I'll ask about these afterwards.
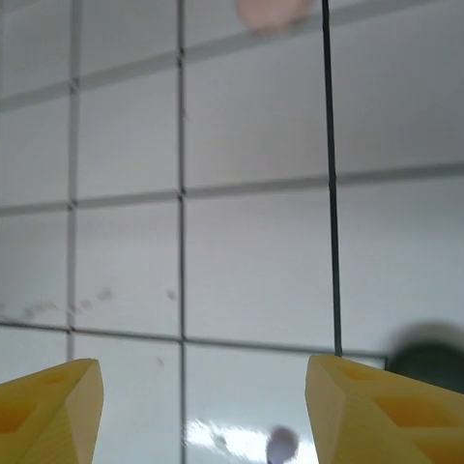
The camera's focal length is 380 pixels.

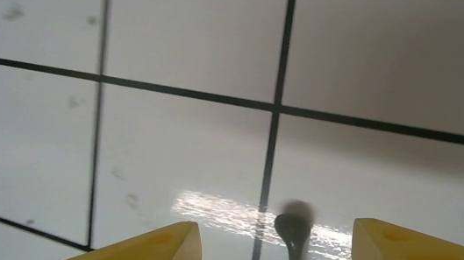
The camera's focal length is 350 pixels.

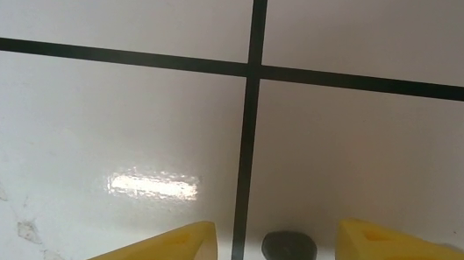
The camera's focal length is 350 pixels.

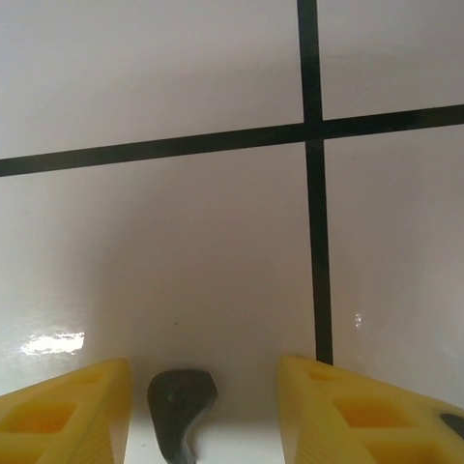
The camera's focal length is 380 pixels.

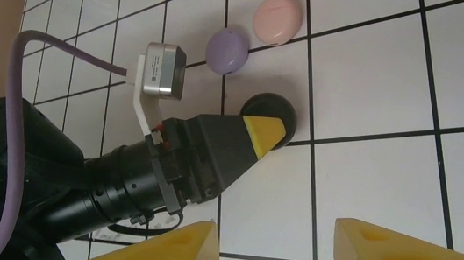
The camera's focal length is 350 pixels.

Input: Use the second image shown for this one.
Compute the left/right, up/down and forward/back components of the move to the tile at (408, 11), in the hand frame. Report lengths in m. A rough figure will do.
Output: It's 0.05m to the right, 0.05m up and 0.08m forward.
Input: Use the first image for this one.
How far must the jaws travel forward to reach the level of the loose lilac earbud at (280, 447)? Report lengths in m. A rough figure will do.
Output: The loose lilac earbud at (280, 447) is 0.08m ahead.
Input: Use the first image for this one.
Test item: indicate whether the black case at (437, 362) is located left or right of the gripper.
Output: Right, judging by the image.
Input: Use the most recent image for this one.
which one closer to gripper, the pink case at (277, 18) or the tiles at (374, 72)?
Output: It's the tiles that's closer.
